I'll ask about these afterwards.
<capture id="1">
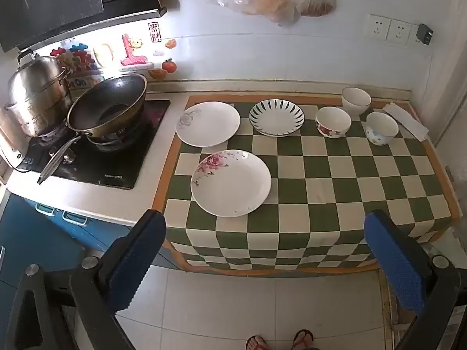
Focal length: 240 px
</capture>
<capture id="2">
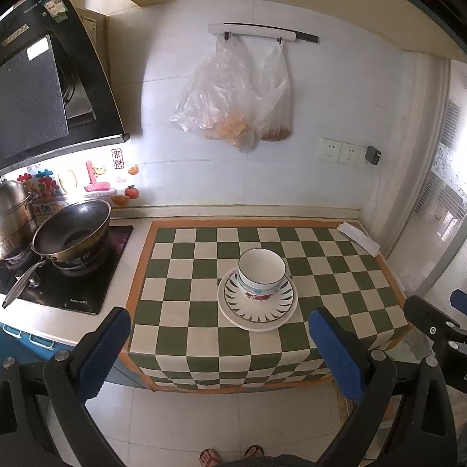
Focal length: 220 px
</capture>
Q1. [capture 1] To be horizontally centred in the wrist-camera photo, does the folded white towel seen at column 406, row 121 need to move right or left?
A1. left

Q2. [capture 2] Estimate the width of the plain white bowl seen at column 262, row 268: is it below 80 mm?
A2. no

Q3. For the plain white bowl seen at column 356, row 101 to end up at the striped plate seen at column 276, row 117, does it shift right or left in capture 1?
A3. left

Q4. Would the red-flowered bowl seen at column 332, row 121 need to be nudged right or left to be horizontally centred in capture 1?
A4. left

